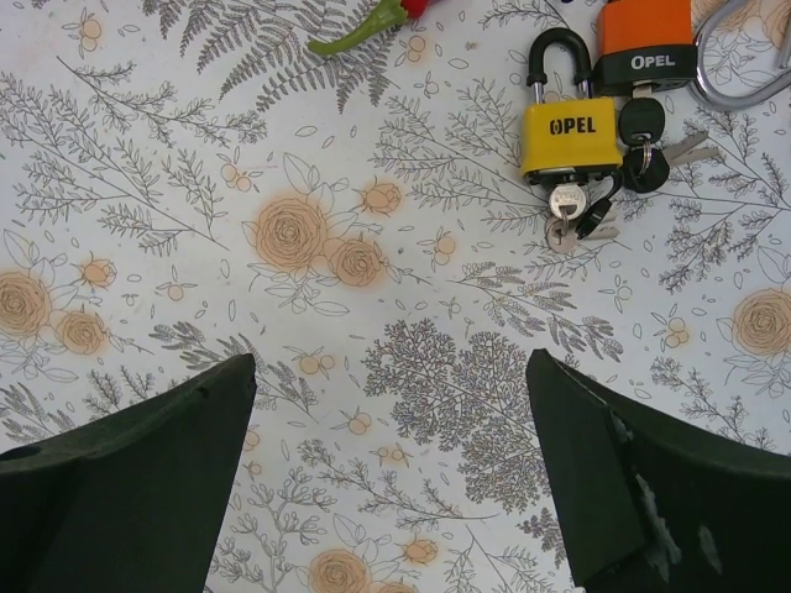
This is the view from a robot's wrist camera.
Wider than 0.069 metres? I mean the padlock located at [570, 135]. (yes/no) no
